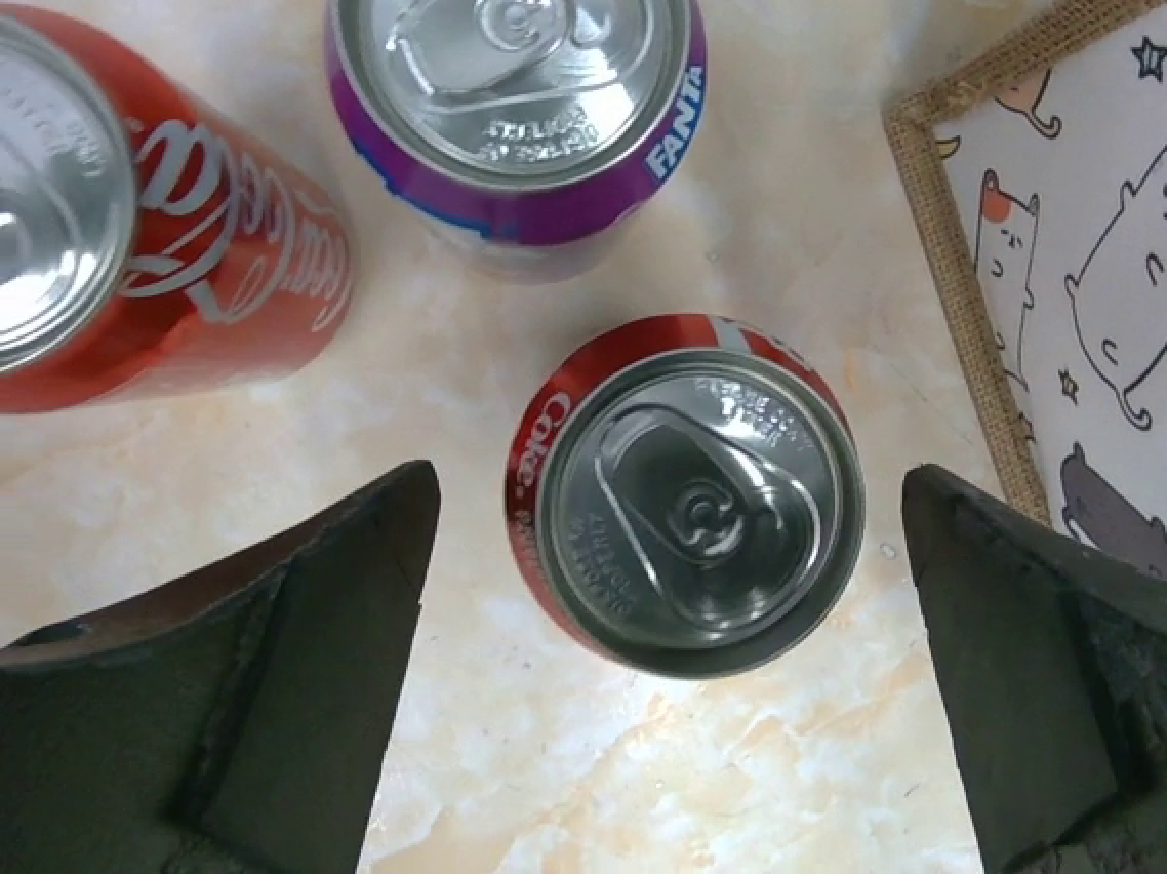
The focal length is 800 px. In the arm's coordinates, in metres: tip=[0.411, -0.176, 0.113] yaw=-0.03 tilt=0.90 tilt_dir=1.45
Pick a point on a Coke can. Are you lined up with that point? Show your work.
Coke can: pixel (688, 505)
Going straight down, the gripper lands at: (671, 485)
Gap right in the image ~ 0.000 m
Gap up in the image ~ -0.001 m
Image right, in the arm's axes = (cos(yaw), sin(yaw)) = (cos(-0.03), sin(-0.03)) = (1.000, -0.030)
Image up, in the arm's axes = (-sin(yaw), cos(yaw)) = (0.030, 1.000)
Move = gap right * image right + gap up * image up = 0.000 * (1.000, -0.030) + (-0.001) * (0.030, 1.000) = (0.000, -0.001) m
Goal = tip + move = (0.411, -0.176) + (0.000, -0.001) = (0.411, -0.177) m
Distance to move = sqrt(0.000**2 + (-0.001)**2) = 0.001 m
Lined up (within 0.02 m)? 0.001 < 0.02, so yes
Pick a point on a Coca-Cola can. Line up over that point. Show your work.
Coca-Cola can: pixel (144, 239)
Going straight down, the gripper lands at: (671, 485)
Gap right in the image ~ -0.082 m
Gap up in the image ~ 0.040 m
Image right, in the arm's axes = (cos(yaw), sin(yaw)) = (cos(-0.03), sin(-0.03)) = (1.000, -0.030)
Image up, in the arm's axes = (-sin(yaw), cos(yaw)) = (0.030, 1.000)
Move = gap right * image right + gap up * image up = -0.082 * (1.000, -0.030) + 0.040 * (0.030, 1.000) = (-0.081, 0.042) m
Goal = tip + move = (0.411, -0.176) + (-0.081, 0.042) = (0.330, -0.134) m
Distance to move = sqrt((-0.081)**2 + 0.042**2) = 0.091 m
Lined up already (within 0.02 m)? 0.091 >= 0.02, so no
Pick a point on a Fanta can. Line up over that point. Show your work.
Fanta can: pixel (513, 54)
Going straight down, the gripper lands at: (671, 485)
Gap right in the image ~ -0.027 m
Gap up in the image ~ 0.069 m
Image right, in the arm's axes = (cos(yaw), sin(yaw)) = (cos(-0.03), sin(-0.03)) = (1.000, -0.030)
Image up, in the arm's axes = (-sin(yaw), cos(yaw)) = (0.030, 1.000)
Move = gap right * image right + gap up * image up = -0.027 * (1.000, -0.030) + 0.069 * (0.030, 1.000) = (-0.025, 0.070) m
Goal = tip + move = (0.411, -0.176) + (-0.025, 0.070) = (0.386, -0.106) m
Distance to move = sqrt((-0.025)**2 + 0.070**2) = 0.074 m
Lined up already (within 0.02 m)? 0.074 >= 0.02, so no
